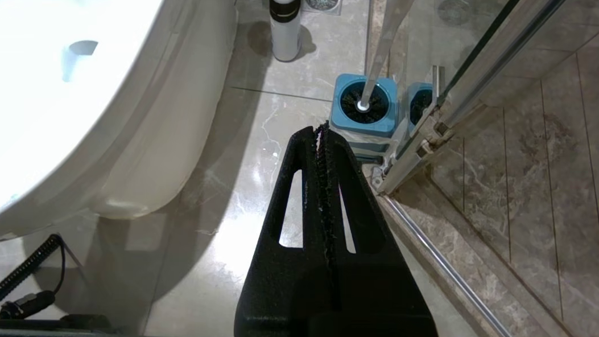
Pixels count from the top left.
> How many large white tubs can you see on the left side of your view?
Just one
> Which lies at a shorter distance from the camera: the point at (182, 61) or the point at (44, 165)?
point at (44, 165)
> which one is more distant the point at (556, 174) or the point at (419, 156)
point at (556, 174)
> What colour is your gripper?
Black
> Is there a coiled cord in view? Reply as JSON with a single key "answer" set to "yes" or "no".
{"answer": "yes"}
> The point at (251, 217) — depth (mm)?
701
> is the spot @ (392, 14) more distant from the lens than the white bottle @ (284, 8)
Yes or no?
no
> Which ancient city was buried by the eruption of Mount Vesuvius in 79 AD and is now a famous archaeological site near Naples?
Pompeii
